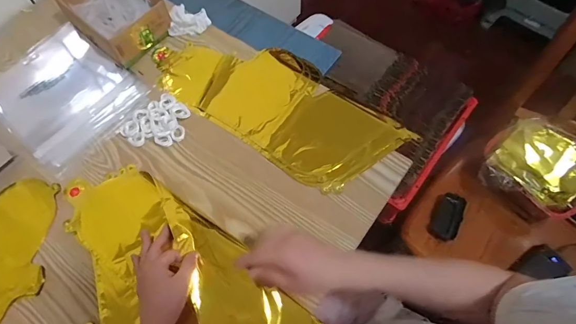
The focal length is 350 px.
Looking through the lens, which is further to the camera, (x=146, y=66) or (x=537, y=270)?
(x=537, y=270)

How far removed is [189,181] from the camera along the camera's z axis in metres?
0.54

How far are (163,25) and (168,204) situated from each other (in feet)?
1.12

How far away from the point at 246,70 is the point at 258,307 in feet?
1.29

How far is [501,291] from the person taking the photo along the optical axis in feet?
1.27

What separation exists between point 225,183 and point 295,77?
0.23m

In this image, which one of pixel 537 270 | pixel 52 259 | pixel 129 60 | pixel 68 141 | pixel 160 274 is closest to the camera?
pixel 160 274

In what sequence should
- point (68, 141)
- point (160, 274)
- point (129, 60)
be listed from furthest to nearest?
point (129, 60)
point (68, 141)
point (160, 274)

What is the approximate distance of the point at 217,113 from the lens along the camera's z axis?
59.2 cm

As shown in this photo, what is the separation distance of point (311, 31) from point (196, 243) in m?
0.93

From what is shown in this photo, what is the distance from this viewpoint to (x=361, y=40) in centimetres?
91.8

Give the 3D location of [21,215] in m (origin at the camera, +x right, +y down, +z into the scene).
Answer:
(-0.408, 0.082, 0.520)

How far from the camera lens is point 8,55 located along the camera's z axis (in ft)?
2.18

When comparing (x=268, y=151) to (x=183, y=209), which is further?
(x=268, y=151)

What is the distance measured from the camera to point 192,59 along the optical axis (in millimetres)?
644

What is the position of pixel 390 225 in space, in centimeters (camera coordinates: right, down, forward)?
(25.9, 16.2, 90.5)

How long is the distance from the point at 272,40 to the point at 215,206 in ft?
1.20

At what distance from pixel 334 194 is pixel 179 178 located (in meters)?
0.24

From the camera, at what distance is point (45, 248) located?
0.50 meters

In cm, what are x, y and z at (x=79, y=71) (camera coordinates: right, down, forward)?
(-38.9, -16.9, 64.5)

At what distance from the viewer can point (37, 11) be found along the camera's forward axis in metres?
0.72

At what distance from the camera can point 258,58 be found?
63.7 centimetres
